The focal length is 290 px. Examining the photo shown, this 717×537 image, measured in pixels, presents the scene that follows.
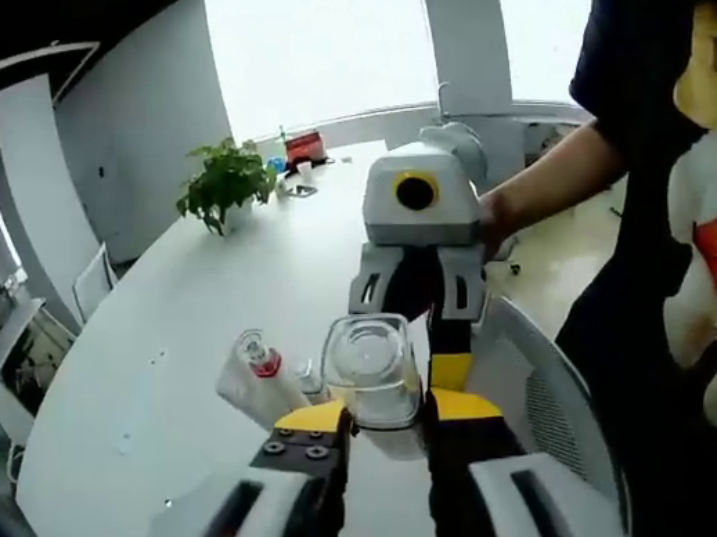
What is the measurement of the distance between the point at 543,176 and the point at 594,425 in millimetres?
265

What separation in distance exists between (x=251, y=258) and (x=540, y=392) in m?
0.800

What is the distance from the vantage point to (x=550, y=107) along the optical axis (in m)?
1.874

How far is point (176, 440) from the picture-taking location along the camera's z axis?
1.227 ft

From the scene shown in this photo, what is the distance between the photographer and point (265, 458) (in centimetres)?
6.6

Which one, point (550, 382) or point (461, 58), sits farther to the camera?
point (461, 58)

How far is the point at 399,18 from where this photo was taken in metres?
1.676

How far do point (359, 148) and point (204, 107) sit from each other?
156.2 centimetres

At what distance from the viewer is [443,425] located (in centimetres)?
7.8

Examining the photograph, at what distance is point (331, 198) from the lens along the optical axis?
108.6 cm

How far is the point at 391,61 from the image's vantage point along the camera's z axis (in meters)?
1.906

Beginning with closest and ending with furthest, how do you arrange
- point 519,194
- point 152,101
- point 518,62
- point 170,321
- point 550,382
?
point 550,382
point 519,194
point 170,321
point 518,62
point 152,101

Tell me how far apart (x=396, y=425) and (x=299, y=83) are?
2.537m

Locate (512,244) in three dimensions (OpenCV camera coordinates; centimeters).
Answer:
(73.7, -11.3, 125.5)

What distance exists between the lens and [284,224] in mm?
980

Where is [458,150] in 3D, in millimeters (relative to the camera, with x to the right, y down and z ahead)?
(66, -78, 174)

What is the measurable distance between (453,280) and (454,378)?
0.064m

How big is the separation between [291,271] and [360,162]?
0.903 meters

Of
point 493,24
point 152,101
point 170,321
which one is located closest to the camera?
point 170,321

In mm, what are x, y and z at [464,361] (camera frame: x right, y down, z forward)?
(52, 47, 134)

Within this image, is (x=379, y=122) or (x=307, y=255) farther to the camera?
(x=379, y=122)

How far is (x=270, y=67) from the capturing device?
1.924 meters
